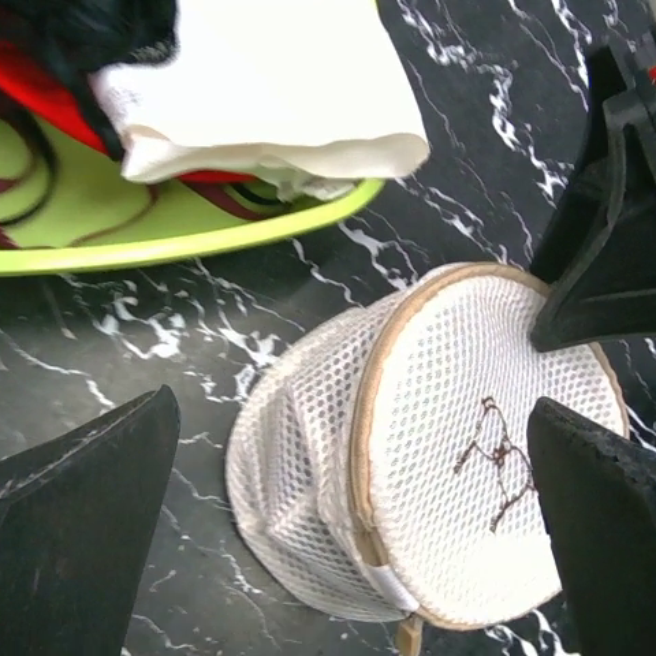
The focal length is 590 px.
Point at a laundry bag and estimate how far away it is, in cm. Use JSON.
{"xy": [381, 491], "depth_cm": 21.5}
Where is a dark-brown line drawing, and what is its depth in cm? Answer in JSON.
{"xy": [506, 450], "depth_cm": 25.6}
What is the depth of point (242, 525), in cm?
29.7
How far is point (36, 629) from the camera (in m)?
0.09
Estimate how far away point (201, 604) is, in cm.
29.2
